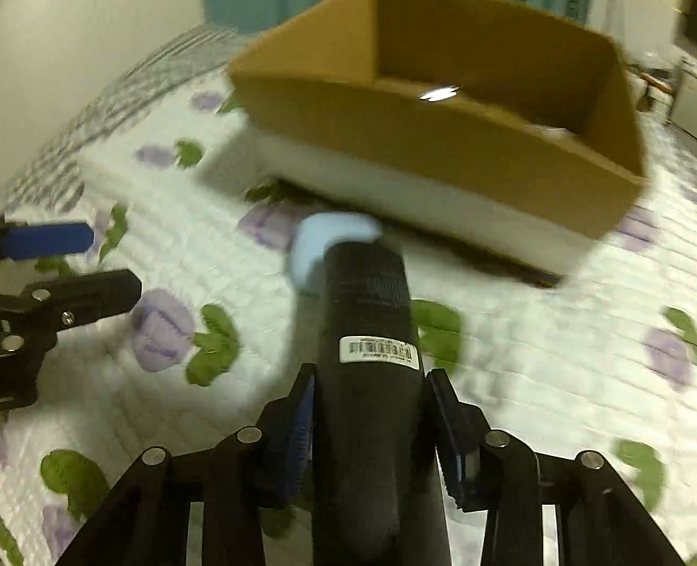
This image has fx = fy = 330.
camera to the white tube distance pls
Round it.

There isn't a white tube in this view.

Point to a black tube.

(369, 314)

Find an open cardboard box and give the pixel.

(428, 133)

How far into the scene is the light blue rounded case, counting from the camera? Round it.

~0.18 meters

